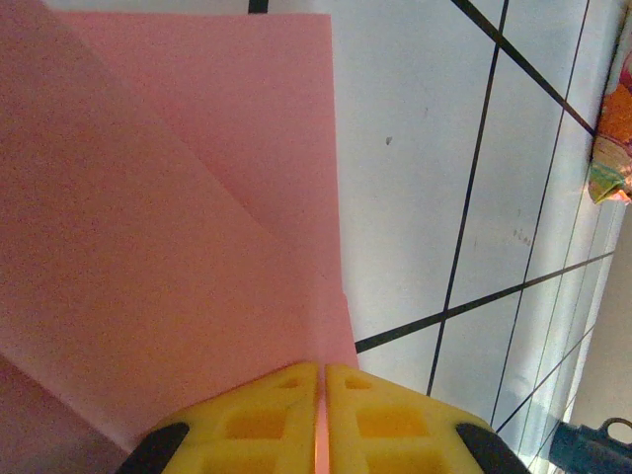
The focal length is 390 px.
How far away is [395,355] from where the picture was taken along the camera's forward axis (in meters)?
0.128

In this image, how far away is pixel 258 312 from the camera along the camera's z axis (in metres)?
0.077

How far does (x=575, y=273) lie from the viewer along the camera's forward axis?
0.334 meters

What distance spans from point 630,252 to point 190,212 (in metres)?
0.662

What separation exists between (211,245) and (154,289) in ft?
0.038

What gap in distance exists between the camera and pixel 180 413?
0.067 meters

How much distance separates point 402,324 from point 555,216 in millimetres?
172

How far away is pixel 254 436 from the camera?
0.071 m

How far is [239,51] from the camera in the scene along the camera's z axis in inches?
2.55

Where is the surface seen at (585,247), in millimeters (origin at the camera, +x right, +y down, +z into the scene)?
(238, 7, 340)

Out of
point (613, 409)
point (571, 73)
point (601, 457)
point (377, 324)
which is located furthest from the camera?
point (613, 409)

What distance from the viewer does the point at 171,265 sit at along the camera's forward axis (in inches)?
2.44

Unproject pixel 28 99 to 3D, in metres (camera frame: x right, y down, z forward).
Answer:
(-0.034, -0.017, 0.046)

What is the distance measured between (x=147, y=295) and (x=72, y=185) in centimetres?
1.9

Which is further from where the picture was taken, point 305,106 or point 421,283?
point 421,283

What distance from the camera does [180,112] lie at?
59mm

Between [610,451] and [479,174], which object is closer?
[479,174]
